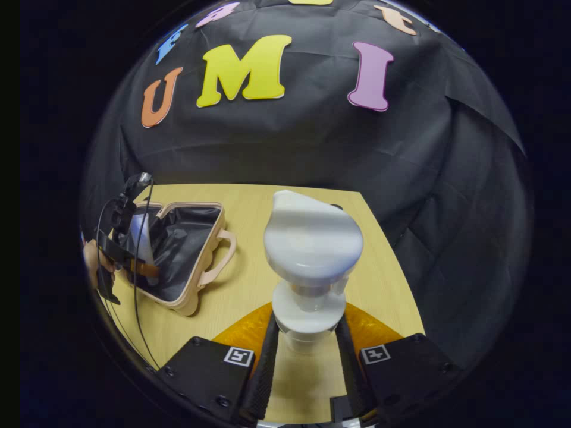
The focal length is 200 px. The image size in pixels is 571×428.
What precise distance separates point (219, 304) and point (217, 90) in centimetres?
73.3

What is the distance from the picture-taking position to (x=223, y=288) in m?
0.354

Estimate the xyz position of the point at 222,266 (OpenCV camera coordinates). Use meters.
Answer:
(-0.127, 0.116, 0.344)

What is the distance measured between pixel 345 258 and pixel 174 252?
1.613ft

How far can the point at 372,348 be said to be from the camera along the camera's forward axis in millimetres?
62

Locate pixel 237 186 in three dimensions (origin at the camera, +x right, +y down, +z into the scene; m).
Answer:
(-0.190, -0.119, 0.703)

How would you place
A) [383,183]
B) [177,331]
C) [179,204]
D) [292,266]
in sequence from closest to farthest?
[292,266], [177,331], [179,204], [383,183]

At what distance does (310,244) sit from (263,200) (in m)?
0.566

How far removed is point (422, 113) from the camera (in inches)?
18.57

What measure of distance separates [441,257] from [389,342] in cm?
85.2

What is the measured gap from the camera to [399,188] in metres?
0.688

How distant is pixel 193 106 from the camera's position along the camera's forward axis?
0.538 m

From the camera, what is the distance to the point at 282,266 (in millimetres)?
68

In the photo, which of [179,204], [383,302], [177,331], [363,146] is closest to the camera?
[177,331]

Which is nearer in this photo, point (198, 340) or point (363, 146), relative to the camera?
point (198, 340)

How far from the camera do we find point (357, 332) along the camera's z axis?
8.5 centimetres

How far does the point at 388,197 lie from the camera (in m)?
0.718

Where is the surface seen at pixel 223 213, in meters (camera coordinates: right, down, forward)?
(-0.163, -0.003, 0.470)

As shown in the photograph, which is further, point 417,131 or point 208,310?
point 417,131

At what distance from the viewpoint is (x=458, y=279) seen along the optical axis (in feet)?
1.561

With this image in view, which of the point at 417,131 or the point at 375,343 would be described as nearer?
the point at 375,343

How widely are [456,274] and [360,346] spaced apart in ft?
2.718

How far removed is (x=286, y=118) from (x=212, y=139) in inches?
11.46
